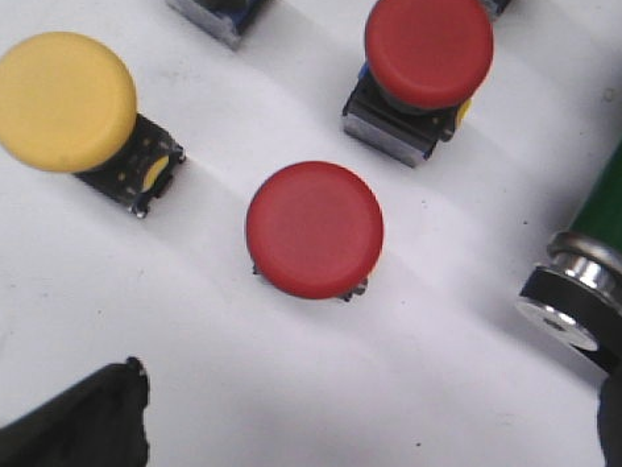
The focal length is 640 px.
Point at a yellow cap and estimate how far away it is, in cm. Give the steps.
Location: (61, 95)
Endpoints: (61, 32), (61, 170)
Size in pixels = 170 - 32 = 138 px
Physical size ≈ 3.8 cm
Depth = focal length * physical size / size in pixels = 640 * 3.8 / 138 = 17.6 cm
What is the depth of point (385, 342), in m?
0.25
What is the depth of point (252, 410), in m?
0.24
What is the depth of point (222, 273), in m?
0.24
